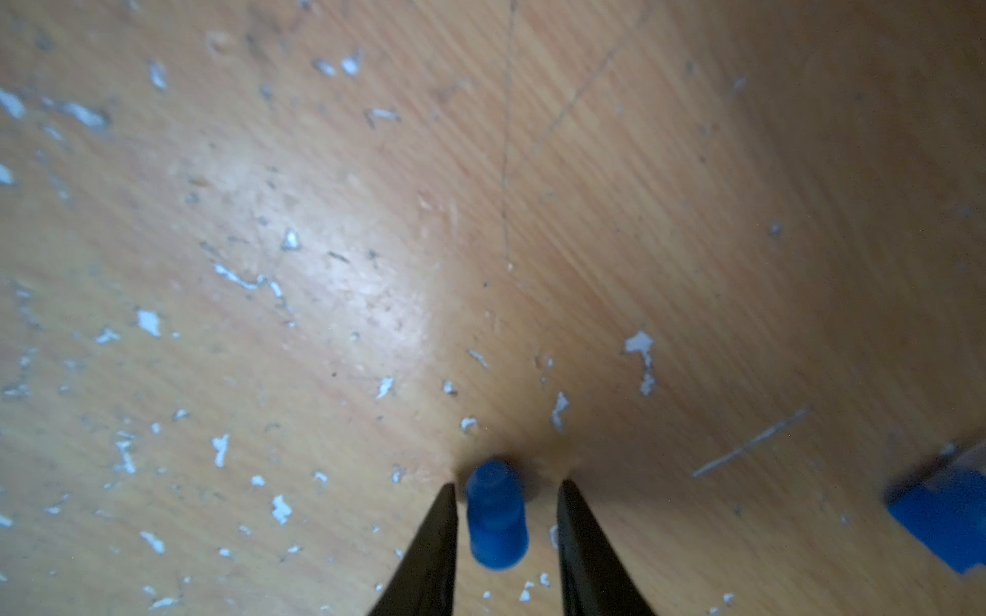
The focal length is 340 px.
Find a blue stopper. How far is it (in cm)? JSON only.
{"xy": [498, 524], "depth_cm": 8.4}
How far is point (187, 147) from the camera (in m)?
0.066
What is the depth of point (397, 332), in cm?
7.9
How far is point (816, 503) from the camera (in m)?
0.093
